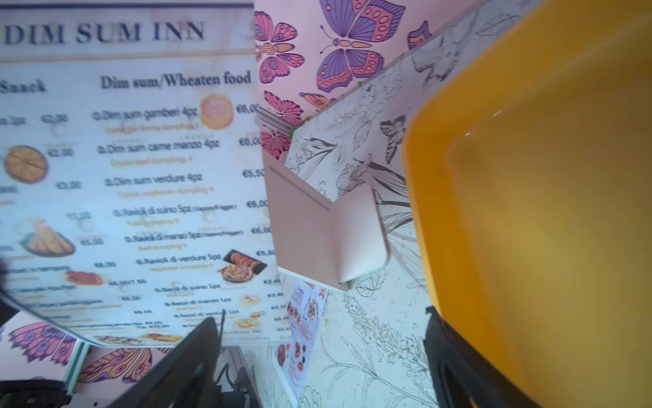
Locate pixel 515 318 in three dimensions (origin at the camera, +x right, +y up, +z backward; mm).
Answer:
(170, -96, -199)

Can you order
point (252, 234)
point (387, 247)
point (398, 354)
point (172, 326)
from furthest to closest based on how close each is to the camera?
point (387, 247) → point (398, 354) → point (172, 326) → point (252, 234)

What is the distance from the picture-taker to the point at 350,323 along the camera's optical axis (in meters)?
0.361

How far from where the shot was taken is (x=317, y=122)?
717mm

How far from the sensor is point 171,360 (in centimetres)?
7.2

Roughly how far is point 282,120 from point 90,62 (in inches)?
33.61

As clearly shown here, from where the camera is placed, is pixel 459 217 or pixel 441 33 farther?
pixel 441 33

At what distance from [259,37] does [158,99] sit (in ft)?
1.868

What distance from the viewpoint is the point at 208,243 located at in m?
0.105

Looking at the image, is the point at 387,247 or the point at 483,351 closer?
the point at 483,351

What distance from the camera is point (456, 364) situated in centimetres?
7.5

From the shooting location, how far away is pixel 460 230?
25.0 centimetres

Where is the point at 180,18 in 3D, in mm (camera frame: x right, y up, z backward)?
(-55, 67, -91)

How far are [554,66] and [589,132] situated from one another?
0.070 m

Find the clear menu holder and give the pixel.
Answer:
(328,226)

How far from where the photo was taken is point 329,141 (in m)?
0.603

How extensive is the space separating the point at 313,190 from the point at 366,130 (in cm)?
16.9

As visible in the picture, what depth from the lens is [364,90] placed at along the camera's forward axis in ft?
1.748
